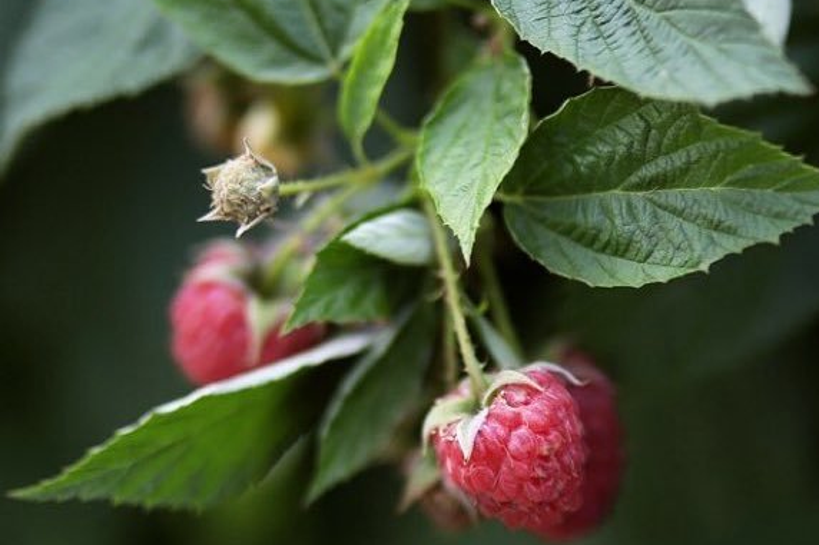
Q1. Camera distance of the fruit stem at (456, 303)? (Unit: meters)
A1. Maybe 0.250 m.

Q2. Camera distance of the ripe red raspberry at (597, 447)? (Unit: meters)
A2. Maybe 0.267 m.

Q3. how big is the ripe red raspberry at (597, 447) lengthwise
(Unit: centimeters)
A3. Roughly 2.0 cm at its longest.

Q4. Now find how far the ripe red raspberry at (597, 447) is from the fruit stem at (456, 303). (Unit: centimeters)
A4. About 3.0 cm apart.

